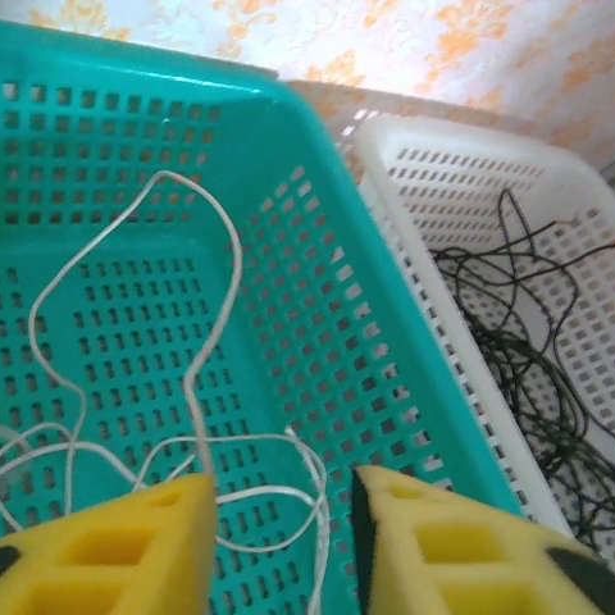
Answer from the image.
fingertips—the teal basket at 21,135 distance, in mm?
212 mm
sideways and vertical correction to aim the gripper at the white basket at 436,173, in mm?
right by 105 mm, then up by 4 mm
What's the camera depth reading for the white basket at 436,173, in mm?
352 mm
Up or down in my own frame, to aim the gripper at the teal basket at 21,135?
up
